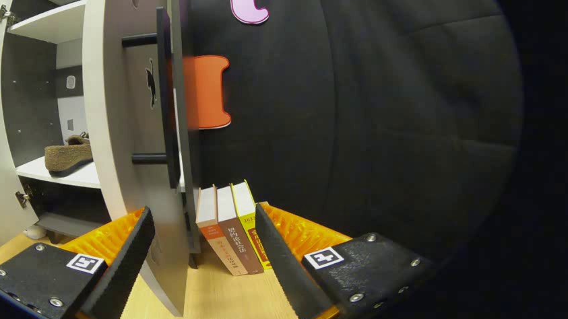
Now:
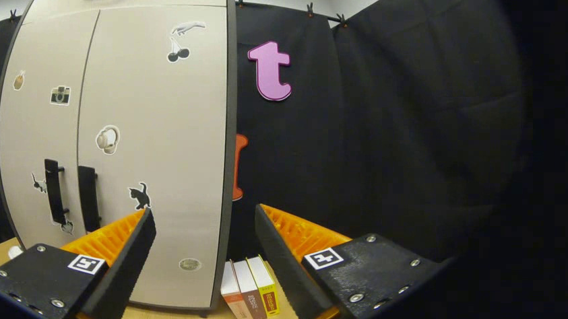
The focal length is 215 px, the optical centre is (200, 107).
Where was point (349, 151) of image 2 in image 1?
[340, 75]
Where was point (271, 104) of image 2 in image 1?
[249, 27]
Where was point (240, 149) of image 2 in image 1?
[221, 71]
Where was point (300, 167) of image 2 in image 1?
[289, 90]
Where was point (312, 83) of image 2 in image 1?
[290, 8]
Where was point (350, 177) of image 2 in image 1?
[345, 102]
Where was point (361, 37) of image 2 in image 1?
out of view
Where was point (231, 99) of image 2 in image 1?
out of view
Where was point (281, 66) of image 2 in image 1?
out of view
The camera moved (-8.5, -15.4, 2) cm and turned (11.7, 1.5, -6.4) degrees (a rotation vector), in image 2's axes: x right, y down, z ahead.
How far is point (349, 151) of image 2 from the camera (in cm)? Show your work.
Match in image 1: (340, 75)
Lens distortion: too large to triangulate
Depth ≈ 78.3 cm
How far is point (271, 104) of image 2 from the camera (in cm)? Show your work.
Match in image 1: (249, 27)
Lens distortion: too large to triangulate
Depth ≈ 84.3 cm
